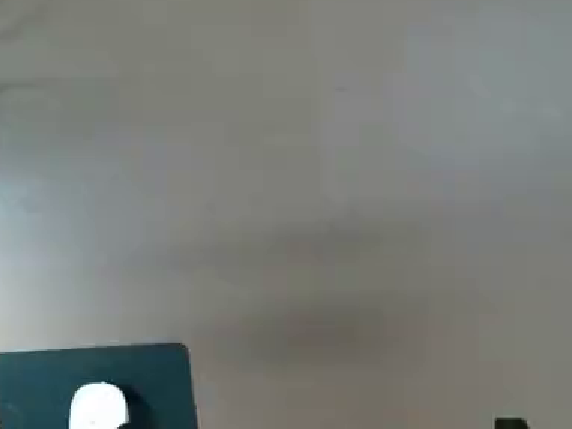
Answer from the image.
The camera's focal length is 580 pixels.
point (158, 11) z distance from camera ... 21.4 inches
point (36, 77) z distance from camera ... 22.7 inches
point (102, 347) z distance from camera ... 23.3 inches
point (131, 285) z distance from camera ... 22.8 inches
point (2, 185) z distance from camera ... 23.6 inches
point (194, 219) z distance from camera ... 21.9 inches
point (484, 222) depth estimate ... 19.4 inches
